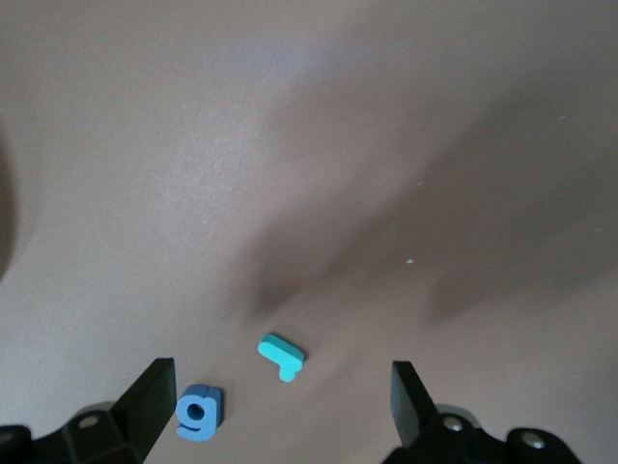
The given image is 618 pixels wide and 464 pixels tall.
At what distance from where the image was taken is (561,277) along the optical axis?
0.176 meters

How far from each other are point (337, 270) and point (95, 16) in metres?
0.157

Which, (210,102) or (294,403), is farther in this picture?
(294,403)

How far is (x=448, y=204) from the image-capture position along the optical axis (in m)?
0.171

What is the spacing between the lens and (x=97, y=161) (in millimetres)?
179

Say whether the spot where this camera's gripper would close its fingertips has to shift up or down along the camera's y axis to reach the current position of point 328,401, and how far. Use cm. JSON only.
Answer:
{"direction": "down", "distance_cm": 3.4}

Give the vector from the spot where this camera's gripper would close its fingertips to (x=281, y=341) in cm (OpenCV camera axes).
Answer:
(-0.5, -0.3, 3.2)

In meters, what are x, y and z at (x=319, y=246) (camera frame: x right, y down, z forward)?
(0.004, 0.006, 0.182)

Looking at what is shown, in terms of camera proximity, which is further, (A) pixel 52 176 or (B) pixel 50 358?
(B) pixel 50 358

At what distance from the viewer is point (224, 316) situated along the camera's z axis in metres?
0.198

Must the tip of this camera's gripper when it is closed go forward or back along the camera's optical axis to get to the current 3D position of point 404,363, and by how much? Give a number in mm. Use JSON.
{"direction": "back", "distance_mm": 22}

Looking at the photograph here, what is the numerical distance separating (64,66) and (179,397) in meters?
0.181

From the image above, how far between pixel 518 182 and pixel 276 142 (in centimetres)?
11.0

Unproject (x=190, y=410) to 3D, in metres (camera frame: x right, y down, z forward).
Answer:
(-0.069, 0.101, 0.213)

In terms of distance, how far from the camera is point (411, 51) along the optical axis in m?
0.154

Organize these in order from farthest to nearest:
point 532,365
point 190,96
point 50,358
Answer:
point 50,358
point 532,365
point 190,96

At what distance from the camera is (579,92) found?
6.04 inches

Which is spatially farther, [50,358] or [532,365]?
[50,358]

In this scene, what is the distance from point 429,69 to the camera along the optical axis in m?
0.156

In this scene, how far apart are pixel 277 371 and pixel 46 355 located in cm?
13.5

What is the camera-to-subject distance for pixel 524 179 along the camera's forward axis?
0.542 feet

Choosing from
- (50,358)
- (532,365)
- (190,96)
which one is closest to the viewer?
(190,96)

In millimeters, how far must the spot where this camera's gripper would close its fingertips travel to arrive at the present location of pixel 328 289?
44

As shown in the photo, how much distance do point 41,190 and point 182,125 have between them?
0.083m

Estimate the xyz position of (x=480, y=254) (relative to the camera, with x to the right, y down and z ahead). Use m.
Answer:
(0.080, 0.010, 0.177)

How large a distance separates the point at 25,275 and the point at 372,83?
20.5 cm

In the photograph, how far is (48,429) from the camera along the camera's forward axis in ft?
0.755
